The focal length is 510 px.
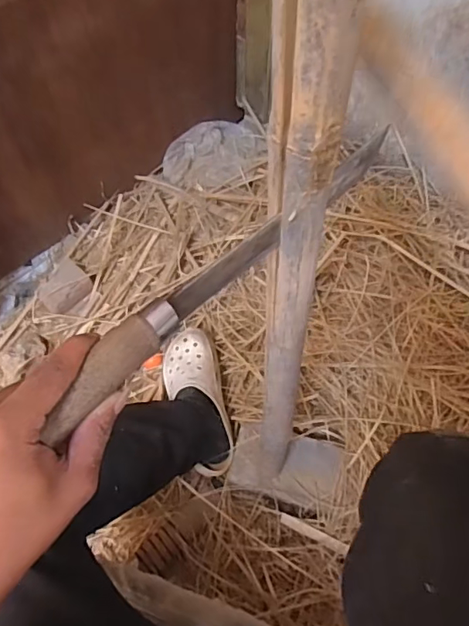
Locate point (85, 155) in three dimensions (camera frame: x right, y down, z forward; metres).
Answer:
(-0.313, -0.329, 1.054)

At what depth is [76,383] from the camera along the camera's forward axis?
0.28m

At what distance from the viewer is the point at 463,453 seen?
40.9 cm

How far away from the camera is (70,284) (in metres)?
1.02

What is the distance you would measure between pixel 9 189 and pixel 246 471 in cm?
69.9

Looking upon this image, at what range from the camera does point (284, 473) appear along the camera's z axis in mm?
837

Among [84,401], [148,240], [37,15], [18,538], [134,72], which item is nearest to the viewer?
[18,538]

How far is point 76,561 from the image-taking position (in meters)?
0.53

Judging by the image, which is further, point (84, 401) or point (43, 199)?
point (43, 199)

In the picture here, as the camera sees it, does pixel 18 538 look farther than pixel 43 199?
No

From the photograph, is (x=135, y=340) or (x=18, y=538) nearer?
(x=18, y=538)

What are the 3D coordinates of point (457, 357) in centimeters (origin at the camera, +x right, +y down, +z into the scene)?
(36.9, 7.3, 87.2)

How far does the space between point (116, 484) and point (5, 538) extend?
1.334 feet

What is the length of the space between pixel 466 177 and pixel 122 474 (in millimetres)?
525

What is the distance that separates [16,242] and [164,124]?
420 millimetres

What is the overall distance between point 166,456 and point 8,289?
58.7 cm

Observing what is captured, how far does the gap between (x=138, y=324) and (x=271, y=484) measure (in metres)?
0.59

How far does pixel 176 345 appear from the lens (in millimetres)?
927

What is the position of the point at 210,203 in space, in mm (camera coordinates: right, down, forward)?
(-55, -246, 1151)

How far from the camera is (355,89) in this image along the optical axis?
1040 mm

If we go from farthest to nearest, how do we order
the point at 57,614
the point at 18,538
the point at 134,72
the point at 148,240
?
the point at 148,240 → the point at 134,72 → the point at 57,614 → the point at 18,538

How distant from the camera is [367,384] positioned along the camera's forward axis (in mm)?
890

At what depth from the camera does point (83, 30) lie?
0.88 m
